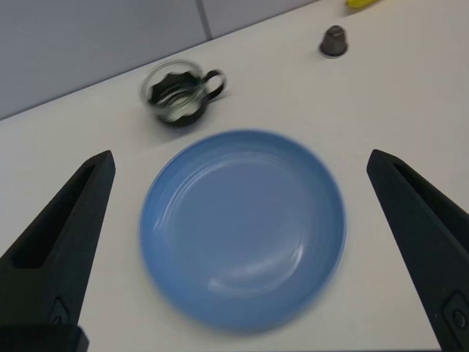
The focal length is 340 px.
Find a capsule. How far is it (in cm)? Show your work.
Location: (333, 41)
Edges: (323, 36), (348, 49)
Span in pixels = √((348 - 323)² + (49 - 36)²) = 28 px
Real span ≈ 3.5 cm
Depth = focal length · real span / span in pixels = 340 · 3.5 / 28 = 42.5 cm
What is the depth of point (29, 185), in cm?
43.8
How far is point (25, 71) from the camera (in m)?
0.457
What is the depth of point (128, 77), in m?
0.497
